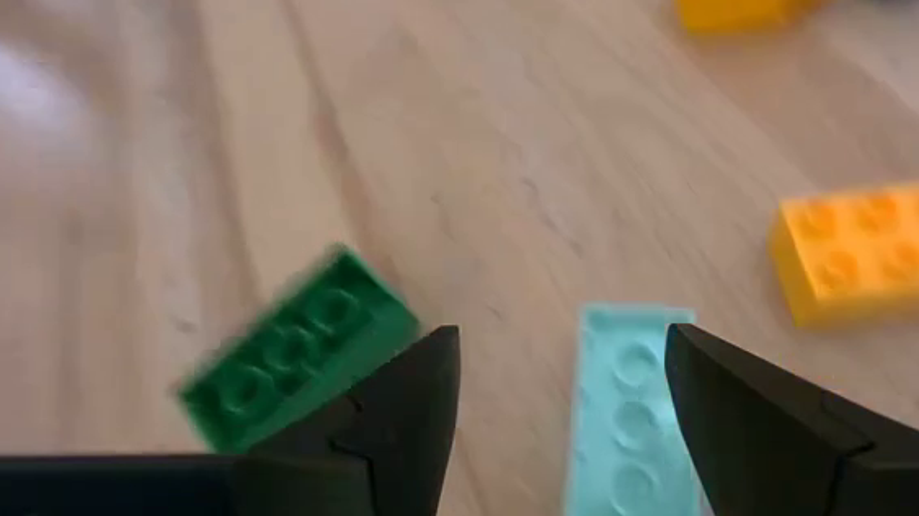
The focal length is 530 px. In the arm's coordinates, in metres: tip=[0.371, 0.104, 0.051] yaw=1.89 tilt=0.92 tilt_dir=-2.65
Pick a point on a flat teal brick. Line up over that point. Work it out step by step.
Flat teal brick: pixel (629, 423)
Where the gripper would land: (581, 397)
Gap right in the image ≈ 0.011 m
Gap up in the image ≈ -0.007 m
Image right, in the arm's axes = (cos(yaw), sin(yaw)) = (cos(1.89), sin(1.89)) = (-0.314, 0.949)
Image up, in the arm's axes = (-sin(yaw), cos(yaw)) = (-0.949, -0.314)
Move = gap right × image right + gap up × image up = 0.011 × (-0.314, 0.949) + (-0.007) × (-0.949, -0.314) = (0.003, 0.013) m
Target = tip + move = (0.371, 0.104) + (0.003, 0.013) = (0.374, 0.117) m
Distance to move = √(0.003² + 0.013²) = 0.013 m
Already lined up (within 0.02 m)? 0.013 < 0.02, so yes
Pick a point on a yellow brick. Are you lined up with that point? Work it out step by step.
Yellow brick: pixel (908, 244)
Where the gripper would land: (581, 397)
Gap right in the image ≈ 0.091 m
Gap up in the image ≈ 0.035 m
Image right, in the arm's axes = (cos(yaw), sin(yaw)) = (cos(1.89), sin(1.89)) = (-0.314, 0.949)
Image up, in the arm's axes = (-sin(yaw), cos(yaw)) = (-0.949, -0.314)
Move = gap right × image right + gap up × image up = 0.091 × (-0.314, 0.949) + 0.035 × (-0.949, -0.314) = (-0.062, 0.075) m
Target = tip + move = (0.371, 0.104) + (-0.062, 0.075) = (0.309, 0.179) m
Distance to move = √((-0.062)² + 0.075²) = 0.097 m
Lined up (within 0.02 m)? 0.097 ≥ 0.02, so no
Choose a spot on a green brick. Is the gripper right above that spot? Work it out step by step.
Green brick: pixel (296, 364)
Where the gripper would land: (581, 397)
Gap right in the image ≈ -0.080 m
Gap up in the image ≈ 0.010 m
Image right, in the arm's axes = (cos(yaw), sin(yaw)) = (cos(1.89), sin(1.89)) = (-0.314, 0.949)
Image up, in the arm's axes = (-sin(yaw), cos(yaw)) = (-0.949, -0.314)
Move = gap right × image right + gap up × image up = -0.080 × (-0.314, 0.949) + 0.010 × (-0.949, -0.314) = (0.016, -0.079) m
Target = tip + move = (0.371, 0.104) + (0.016, -0.079) = (0.387, 0.025) m
Distance to move = √(0.016² + (-0.079)²) = 0.081 m
Lined up (within 0.02 m)? 0.081 ≥ 0.02, so no
